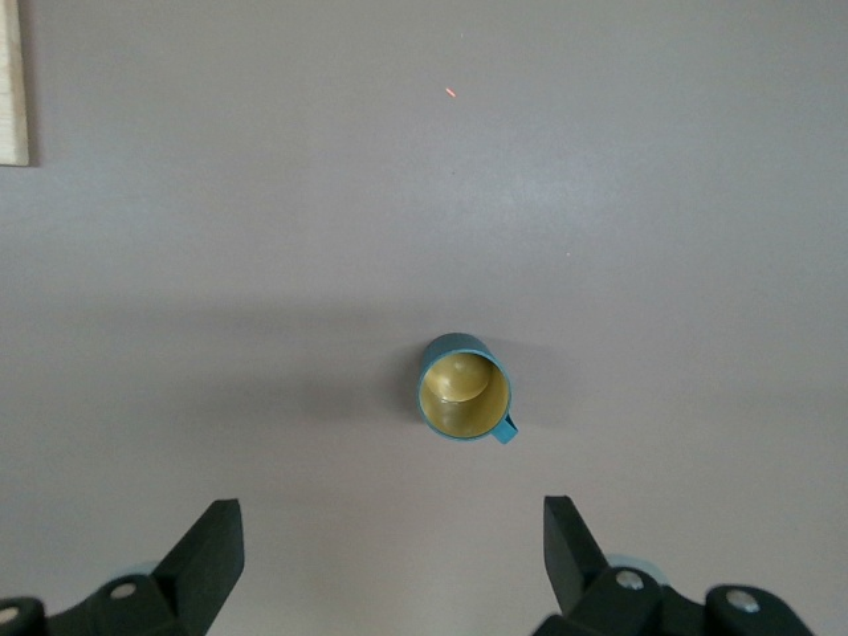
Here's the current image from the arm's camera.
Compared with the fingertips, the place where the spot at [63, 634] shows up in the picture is lower.
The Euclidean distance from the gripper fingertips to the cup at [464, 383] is 370 millimetres.
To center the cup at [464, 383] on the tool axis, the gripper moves 53 millimetres to the right and 48 millimetres down.
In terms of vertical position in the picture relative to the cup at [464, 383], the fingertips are further down.
